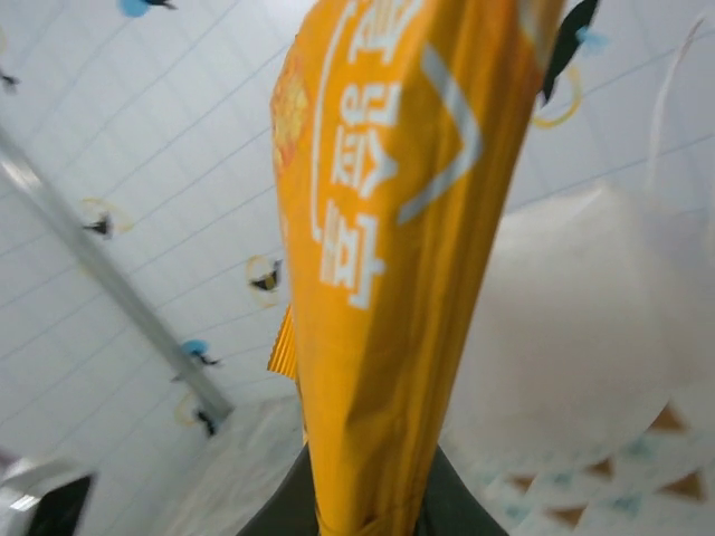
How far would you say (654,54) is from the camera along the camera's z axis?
0.432 metres

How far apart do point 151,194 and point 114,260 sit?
22.1 centimetres

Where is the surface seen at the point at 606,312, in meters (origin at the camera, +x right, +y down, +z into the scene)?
(0.194, 0.035, 0.345)

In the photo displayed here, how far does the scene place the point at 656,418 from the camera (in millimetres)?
151

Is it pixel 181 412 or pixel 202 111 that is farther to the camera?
pixel 181 412

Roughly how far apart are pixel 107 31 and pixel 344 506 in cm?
78.1

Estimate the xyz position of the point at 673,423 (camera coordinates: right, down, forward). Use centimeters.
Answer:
(10.7, 5.3, 14.9)

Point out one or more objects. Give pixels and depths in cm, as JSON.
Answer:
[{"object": "packet", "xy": [380, 257], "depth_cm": 5.5}]

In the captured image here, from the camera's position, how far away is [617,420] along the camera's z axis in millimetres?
162

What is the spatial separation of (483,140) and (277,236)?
68.7 cm

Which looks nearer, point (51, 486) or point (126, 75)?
point (51, 486)

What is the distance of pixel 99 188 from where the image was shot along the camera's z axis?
80.6 centimetres

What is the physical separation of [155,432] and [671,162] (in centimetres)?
98.8

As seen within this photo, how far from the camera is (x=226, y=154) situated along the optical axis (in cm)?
67.4

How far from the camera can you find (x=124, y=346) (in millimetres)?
901

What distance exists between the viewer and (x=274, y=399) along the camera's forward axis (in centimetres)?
91.6

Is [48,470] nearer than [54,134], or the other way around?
[48,470]

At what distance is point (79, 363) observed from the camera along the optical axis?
0.825m
